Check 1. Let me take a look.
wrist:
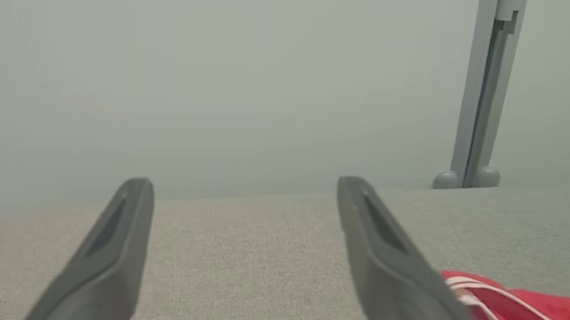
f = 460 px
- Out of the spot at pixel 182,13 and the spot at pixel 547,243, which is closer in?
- The spot at pixel 547,243.
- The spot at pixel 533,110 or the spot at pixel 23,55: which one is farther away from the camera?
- The spot at pixel 533,110.
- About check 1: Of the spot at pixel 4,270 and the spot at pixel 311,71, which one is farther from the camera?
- The spot at pixel 311,71.
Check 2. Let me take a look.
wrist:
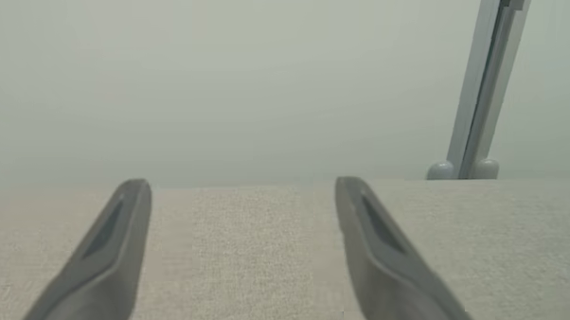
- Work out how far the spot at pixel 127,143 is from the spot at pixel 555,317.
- 54.8 centimeters.
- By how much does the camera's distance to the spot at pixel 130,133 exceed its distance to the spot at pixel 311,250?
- 32.2 centimeters.
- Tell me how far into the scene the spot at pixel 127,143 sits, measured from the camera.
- 65.1 centimeters.
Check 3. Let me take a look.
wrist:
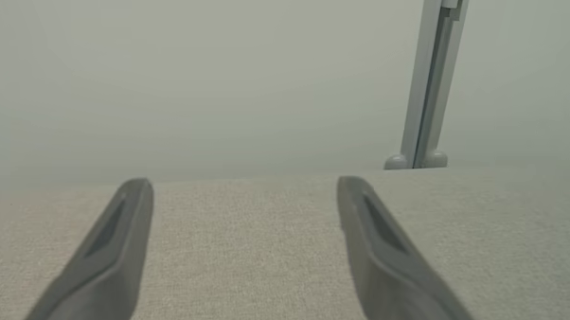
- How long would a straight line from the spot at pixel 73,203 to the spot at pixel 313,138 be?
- 43.9 centimeters.
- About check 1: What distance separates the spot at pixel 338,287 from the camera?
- 35.1 centimeters.
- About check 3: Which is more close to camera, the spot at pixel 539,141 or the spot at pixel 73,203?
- The spot at pixel 73,203.
